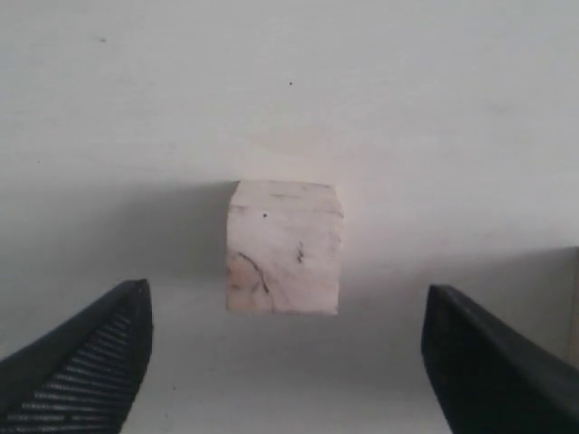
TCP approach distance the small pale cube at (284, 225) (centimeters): 4
